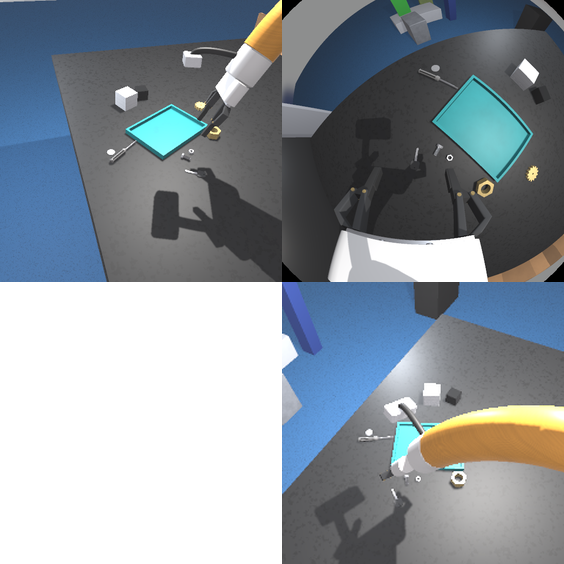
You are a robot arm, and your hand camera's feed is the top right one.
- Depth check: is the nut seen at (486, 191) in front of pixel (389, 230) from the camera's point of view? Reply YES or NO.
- YES
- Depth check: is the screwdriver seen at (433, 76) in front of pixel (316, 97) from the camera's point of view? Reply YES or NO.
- YES
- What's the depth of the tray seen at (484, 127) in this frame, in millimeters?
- 237 millimeters
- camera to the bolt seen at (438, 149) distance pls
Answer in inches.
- 10 inches
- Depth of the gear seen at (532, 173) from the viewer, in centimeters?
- 20 centimeters
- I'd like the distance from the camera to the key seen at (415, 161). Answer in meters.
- 0.28 meters
